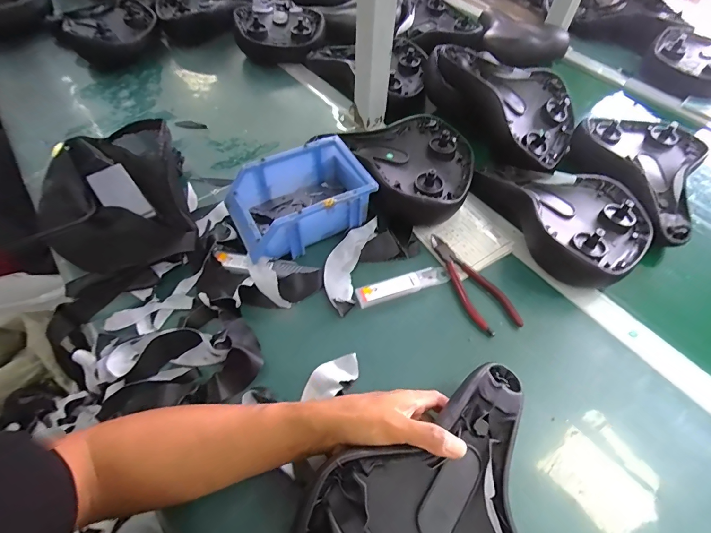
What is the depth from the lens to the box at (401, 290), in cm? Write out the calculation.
Edges: (357, 299), (446, 272)
True size across the view ≈ 11.6 cm
Size in pixels = √((446 − 357)² + (299 − 272)²) = 93 px
Focal length ≈ 360 px
Distance from the camera = focal length × true size ÷ size in pixels = 360 × 11.6 ÷ 93 = 44.9 cm
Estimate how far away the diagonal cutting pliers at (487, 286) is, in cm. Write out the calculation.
Edges: (431, 235), (523, 325)
True size across the view ≈ 16.6 cm
Size in pixels = √((523 − 431)² + (325 − 235)²) = 129 px
Distance from the camera = focal length × true size ÷ size in pixels = 360 × 16.6 ÷ 129 = 46.3 cm
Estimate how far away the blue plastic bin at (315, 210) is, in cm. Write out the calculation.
Edges: (239, 236), (368, 172)
True size across the view ≈ 19.4 cm
Size in pixels = √((368 − 239)² + (236 − 172)²) = 144 px
Distance from the camera = focal length × true size ÷ size in pixels = 360 × 19.4 ÷ 144 = 48.5 cm
